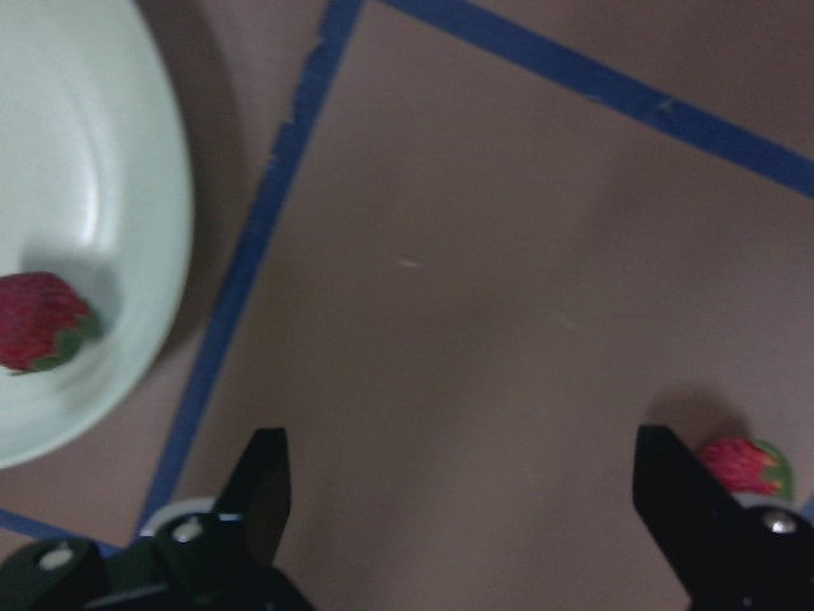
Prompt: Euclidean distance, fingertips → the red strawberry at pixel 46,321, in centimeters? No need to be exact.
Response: 13 cm

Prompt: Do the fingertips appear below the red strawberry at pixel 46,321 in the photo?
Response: yes

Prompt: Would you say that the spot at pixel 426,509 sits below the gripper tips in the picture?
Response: yes

